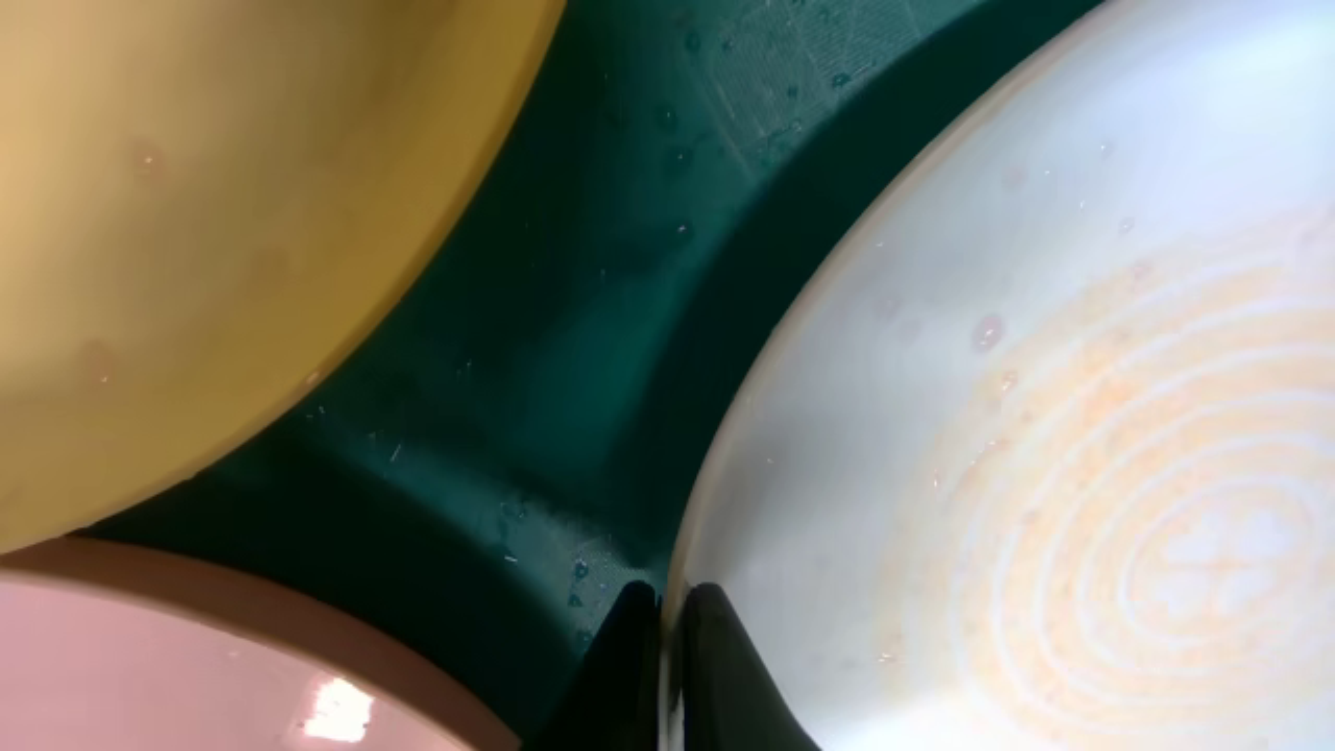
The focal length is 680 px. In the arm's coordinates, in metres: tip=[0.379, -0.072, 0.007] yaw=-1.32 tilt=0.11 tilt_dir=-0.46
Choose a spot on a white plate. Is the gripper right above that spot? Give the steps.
White plate: pixel (1008, 528)
Spot straight below the gripper: (660, 567)
Offset right in the picture ≈ 0.058 m
Offset up in the picture ≈ 0.004 m
Picture right, in the arm's axes = (cos(yaw), sin(yaw)) = (cos(-1.32), sin(-1.32)) = (0.248, -0.969)
Picture up, in the arm's axes = (-sin(yaw), cos(yaw)) = (0.969, 0.248)
Move = offset right × picture right + offset up × picture up = 0.058 × (0.248, -0.969) + 0.004 × (0.969, 0.248) = (0.018, -0.055) m
Goal = tip + move = (0.379, -0.072) + (0.018, -0.055) = (0.397, -0.127) m
Distance to move = √(0.018² + (-0.055)²) = 0.058 m
Lined up (within 0.02 m)? 0.058 ≥ 0.02, so no
